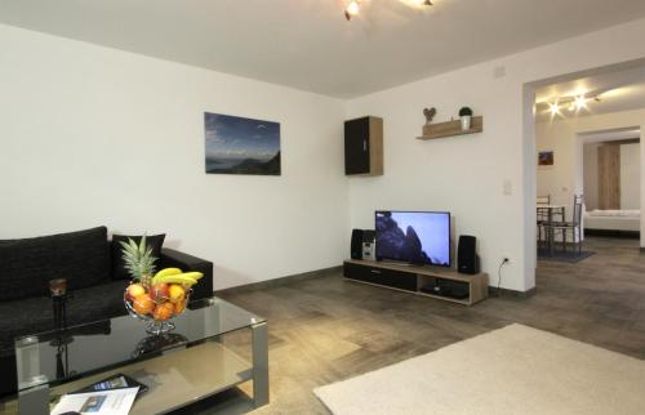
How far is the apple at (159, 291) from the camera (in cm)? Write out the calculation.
Endpoints: (159, 283), (159, 302)
Physical size ≈ 9.5 cm
Size in the image = 302 - 283 = 19 px
Focal length ≈ 390 px
Depth = focal length · physical size / size in the image = 390 · 9.5 / 19 = 195.0 cm
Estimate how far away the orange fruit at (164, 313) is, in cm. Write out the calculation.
Endpoints: (153, 312), (172, 311)
Physical size ≈ 9.6 cm
Size in the image = √((172 - 153)² + (312 - 311)²) = 19 px
Depth = focal length · physical size / size in the image = 390 · 9.6 / 19 = 197.1 cm
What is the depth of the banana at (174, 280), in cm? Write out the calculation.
Endpoints: (154, 279), (198, 281)
Physical size ≈ 23.0 cm
Size in the image = √((198 - 154)² + (281 - 279)²) = 44 px
Depth = focal length · physical size / size in the image = 390 · 23.0 / 44 = 203.9 cm
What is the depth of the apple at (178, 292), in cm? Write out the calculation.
Endpoints: (176, 284), (176, 303)
Physical size ≈ 9.6 cm
Size in the image = 303 - 284 = 19 px
Depth = focal length · physical size / size in the image = 390 · 9.6 / 19 = 197.1 cm
